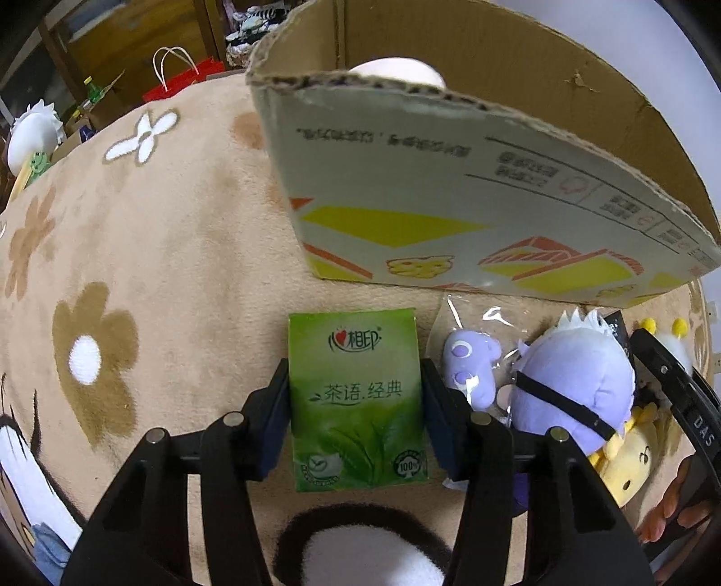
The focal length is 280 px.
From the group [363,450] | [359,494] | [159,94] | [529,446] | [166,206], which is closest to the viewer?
[529,446]

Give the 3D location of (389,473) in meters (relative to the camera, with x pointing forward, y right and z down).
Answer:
(0.088, 0.012, 0.067)

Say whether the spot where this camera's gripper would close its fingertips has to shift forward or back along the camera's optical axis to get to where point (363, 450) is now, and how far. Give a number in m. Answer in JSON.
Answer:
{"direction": "back", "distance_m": 0.040}

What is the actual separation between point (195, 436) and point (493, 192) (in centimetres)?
11.1

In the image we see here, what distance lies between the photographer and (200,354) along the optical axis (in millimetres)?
128

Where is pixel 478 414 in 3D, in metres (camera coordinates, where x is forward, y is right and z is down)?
(0.076, 0.039, 0.038)

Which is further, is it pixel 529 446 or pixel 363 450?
pixel 363 450

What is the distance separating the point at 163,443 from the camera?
0.058 m

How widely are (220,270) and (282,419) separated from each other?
0.306 feet

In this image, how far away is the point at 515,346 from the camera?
0.136 meters

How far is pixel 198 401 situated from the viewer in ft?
0.397

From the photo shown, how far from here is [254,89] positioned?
0.039 m

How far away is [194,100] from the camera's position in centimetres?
19.0

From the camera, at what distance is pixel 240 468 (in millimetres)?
60

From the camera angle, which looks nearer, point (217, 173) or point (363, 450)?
point (363, 450)

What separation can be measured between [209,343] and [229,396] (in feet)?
0.096

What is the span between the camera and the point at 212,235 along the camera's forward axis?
0.485ft

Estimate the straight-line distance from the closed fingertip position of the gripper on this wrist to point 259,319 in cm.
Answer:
5.4

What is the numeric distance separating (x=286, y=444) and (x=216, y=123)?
0.780 ft

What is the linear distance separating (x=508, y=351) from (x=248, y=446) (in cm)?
13.4

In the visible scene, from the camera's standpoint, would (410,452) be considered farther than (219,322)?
No

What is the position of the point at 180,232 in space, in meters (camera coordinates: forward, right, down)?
(0.148, -0.112, -0.039)

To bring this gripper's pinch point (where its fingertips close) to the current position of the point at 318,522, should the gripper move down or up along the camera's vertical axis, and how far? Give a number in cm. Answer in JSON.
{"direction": "down", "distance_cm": 8.2}

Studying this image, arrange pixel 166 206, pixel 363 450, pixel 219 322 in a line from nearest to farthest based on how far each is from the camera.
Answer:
pixel 363 450 → pixel 219 322 → pixel 166 206

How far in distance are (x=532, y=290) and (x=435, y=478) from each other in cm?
11.0

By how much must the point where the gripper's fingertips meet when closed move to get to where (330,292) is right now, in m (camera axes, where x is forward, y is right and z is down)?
(0.011, -0.013, -0.036)

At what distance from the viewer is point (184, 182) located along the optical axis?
0.525ft
